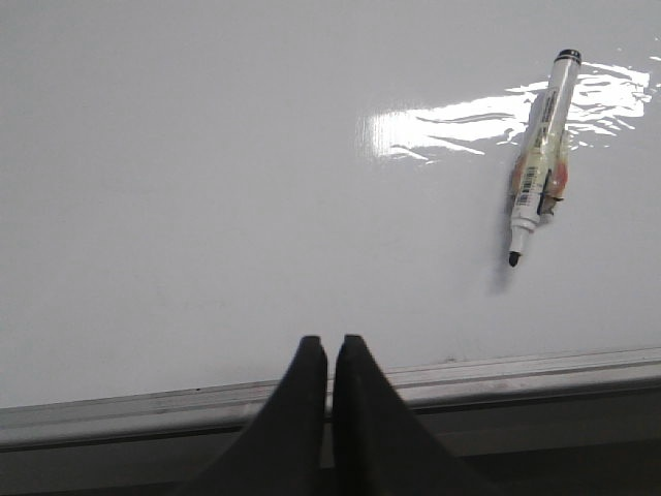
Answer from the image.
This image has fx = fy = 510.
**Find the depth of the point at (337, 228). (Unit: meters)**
roughly 0.309 m

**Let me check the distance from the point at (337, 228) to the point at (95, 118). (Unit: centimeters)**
roughly 18.2 cm

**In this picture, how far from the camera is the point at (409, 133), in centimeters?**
roughly 32.4 cm

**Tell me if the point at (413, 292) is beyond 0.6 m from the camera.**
no

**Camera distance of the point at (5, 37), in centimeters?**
roughly 37.0 cm

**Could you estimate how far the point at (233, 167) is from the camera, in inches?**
roughly 12.9 in

